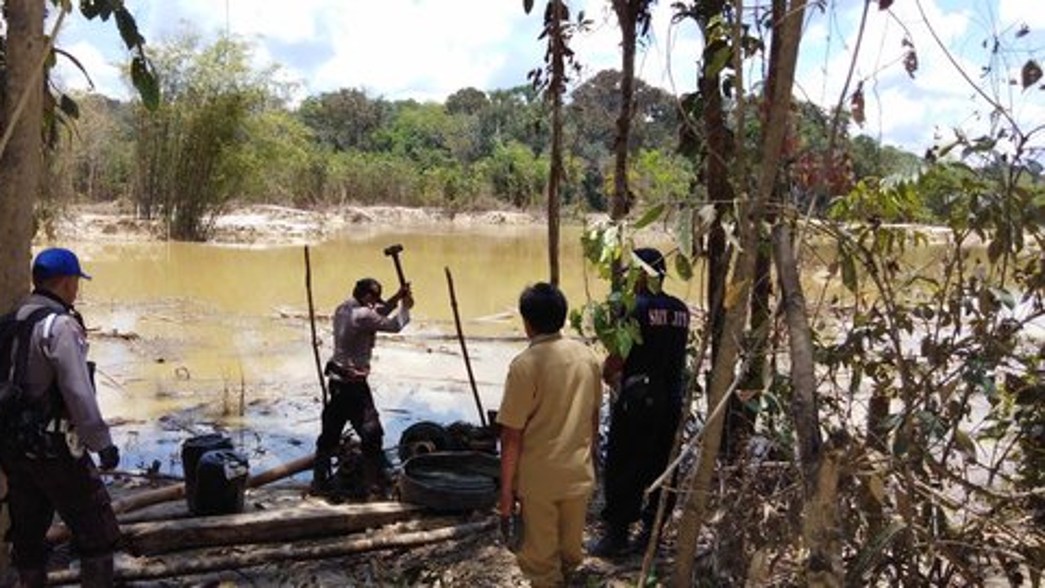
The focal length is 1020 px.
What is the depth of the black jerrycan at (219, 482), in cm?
515.8
